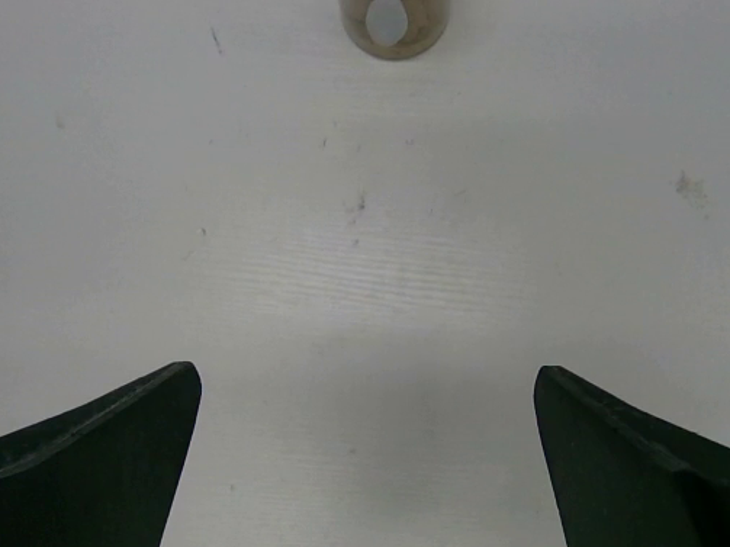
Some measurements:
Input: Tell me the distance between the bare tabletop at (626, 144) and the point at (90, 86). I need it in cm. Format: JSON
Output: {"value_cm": 32.3}
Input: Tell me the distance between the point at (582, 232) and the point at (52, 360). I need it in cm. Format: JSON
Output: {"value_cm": 32.4}
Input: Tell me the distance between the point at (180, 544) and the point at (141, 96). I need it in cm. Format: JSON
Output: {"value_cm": 27.0}
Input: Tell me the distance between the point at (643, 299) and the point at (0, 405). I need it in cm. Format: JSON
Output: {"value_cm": 38.8}
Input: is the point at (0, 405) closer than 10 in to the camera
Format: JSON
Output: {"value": false}
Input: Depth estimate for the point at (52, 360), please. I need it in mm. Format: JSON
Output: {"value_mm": 344}
